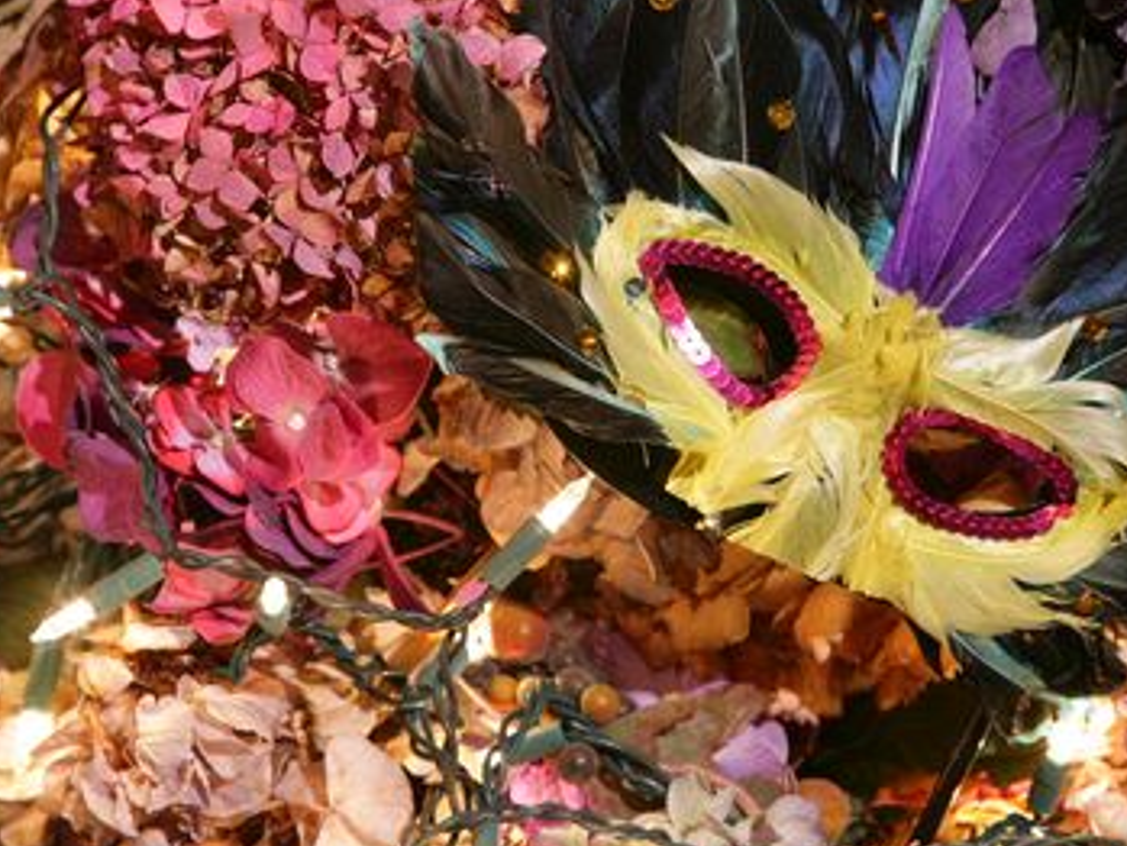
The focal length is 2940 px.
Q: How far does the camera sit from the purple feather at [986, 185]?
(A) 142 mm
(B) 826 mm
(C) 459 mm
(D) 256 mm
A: B
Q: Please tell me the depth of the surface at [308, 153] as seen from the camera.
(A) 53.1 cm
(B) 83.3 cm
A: B
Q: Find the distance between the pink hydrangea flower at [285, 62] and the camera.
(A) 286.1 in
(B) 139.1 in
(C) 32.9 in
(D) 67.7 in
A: C
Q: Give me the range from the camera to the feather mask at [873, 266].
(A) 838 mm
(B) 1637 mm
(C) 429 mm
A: A
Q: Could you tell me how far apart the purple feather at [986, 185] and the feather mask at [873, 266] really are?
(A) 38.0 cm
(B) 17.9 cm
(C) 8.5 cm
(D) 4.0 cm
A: D
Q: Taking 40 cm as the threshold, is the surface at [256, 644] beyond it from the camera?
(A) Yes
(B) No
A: A
